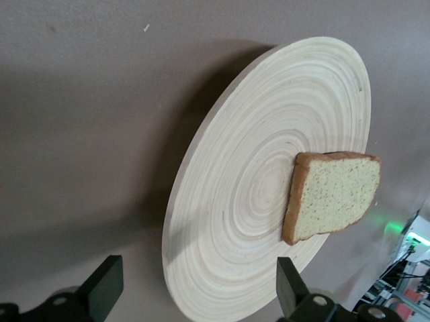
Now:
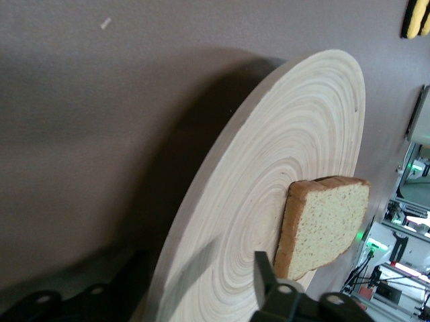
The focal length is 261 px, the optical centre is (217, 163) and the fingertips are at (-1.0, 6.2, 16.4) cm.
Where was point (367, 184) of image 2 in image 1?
[376, 160]
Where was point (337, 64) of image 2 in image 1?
[328, 49]
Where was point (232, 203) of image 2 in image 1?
[237, 159]
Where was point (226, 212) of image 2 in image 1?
[233, 165]
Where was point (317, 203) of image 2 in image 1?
[321, 172]
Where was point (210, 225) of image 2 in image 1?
[217, 171]
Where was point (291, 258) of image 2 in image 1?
[297, 218]
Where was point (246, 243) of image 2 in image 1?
[254, 198]
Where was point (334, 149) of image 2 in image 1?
[342, 125]
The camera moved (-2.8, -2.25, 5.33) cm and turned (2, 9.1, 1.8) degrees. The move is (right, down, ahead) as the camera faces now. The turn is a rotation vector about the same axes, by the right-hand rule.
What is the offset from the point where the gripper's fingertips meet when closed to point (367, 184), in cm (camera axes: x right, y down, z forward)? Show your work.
Match in image 1: (376, 160)
Lens distortion: small
Corrected for the turn = (376, 160) rotated by (-2, -9.1, -1.8) degrees = (324, 165)
Disparity in x = 324 - 367 = -43 px
Pixels from centre = 324 - 217 = 107 px
Depth = (focal length * move right - pixels from centre * move ahead) / disparity = (261 * (-2.8) - 107 * 5.33) / (-43) = (-730.8 - 570.31) / (-43) = -1301.11 / (-43) = 30.3 cm
Right of the camera = (x - centre x) * depth / focal length = (367 - 217) * 30.3 / 261 = 17.4 cm
Down from the camera = (y - centre y) * depth / focal length = (184 - 163) * 30.3 / 261 = 2.4 cm
From the fingertips = (right, down, depth) - fingertips = (17.4, 2.4, 30.3) - (-1.0, 6.2, 16.4) = (18.4, -3.8, 13.9) cm
Between the fingers? no
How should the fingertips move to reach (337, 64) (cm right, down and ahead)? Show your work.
Match in image 1: (328, 49)
Lens distortion: small
Corrected for the turn = (328, 49) rotated by (-2, -9.1, -1.8) degrees = (277, 63)
Disparity in x = 277 - 337 = -60 px
Pixels from centre = 277 - 217 = 60 px
Depth = (focal length * move right - pixels from centre * move ahead) / disparity = (261 * (-2.8) - 60 * 5.33) / (-60) = (-730.8 - 319.8) / (-60) = -1050.6 / (-60) = 17.5 cm
Right of the camera ≈ 8.2 cm
Down from the camera ≈ -6.7 cm
From the fingertips = (right, down, depth) - fingertips = (8.2, -6.7, 17.5) - (-1.0, 6.2, 16.4) = (9.2, -12.9, 1.1) cm
Between the fingers? no
